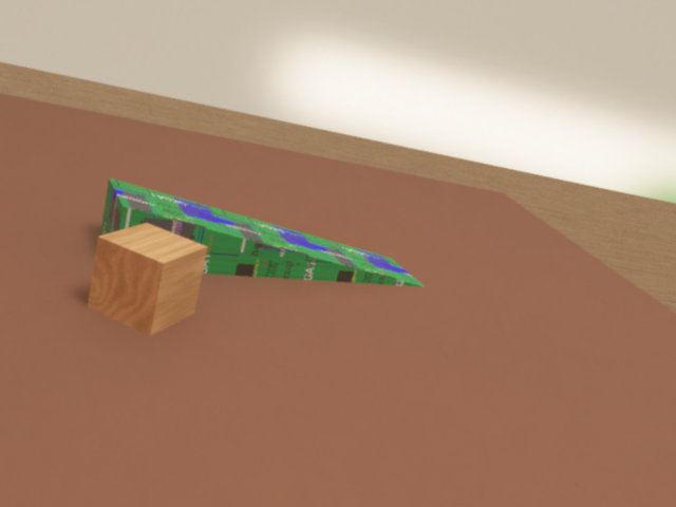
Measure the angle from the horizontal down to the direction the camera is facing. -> approximately 18°
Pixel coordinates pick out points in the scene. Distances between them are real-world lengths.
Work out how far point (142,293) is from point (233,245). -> approximately 87 mm
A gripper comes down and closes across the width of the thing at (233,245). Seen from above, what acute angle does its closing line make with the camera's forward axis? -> approximately 25°
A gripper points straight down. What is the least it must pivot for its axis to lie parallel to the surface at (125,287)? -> approximately 0°
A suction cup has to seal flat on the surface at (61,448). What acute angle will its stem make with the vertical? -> approximately 0°
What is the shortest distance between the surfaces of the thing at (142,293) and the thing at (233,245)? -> approximately 22 mm
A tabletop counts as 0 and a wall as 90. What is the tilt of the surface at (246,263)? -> approximately 90°
